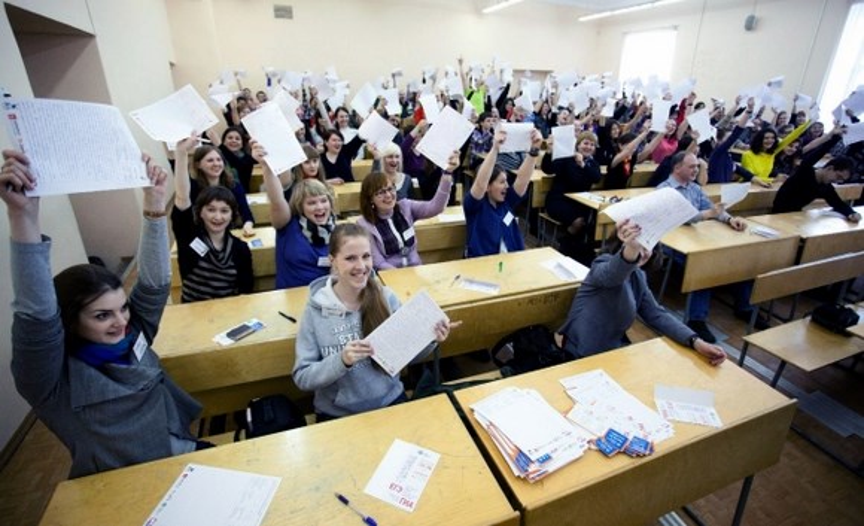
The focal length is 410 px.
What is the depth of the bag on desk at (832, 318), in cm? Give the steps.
Opposite edges: (816, 307), (855, 325)
True span ≈ 25.9 cm
Apparent span = √((855 − 816)² + (325 − 307)²) = 43 px
Distance = focal length × true span / apparent span = 410 × 25.9 / 43 = 247.0 cm
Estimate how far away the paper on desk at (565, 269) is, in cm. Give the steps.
Opposite edges: (547, 260), (583, 279)
True span ≈ 25.3 cm
Apparent span = √((583 − 547)² + (279 − 260)²) = 41 px
Distance = focal length × true span / apparent span = 410 × 25.3 / 41 = 253.0 cm
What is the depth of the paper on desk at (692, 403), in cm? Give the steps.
Opposite edges: (654, 400), (716, 410)
True span ≈ 22.1 cm
Apparent span = √((716 − 654)² + (410 − 400)²) = 63 px
Distance = focal length × true span / apparent span = 410 × 22.1 / 63 = 143.8 cm
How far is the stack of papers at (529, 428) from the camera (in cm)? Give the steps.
Opposite edges: (504, 388), (559, 469)
True span ≈ 30.7 cm
Apparent span = √((559 − 504)² + (469 − 388)²) = 98 px
Distance = focal length × true span / apparent span = 410 × 30.7 / 98 = 128.4 cm
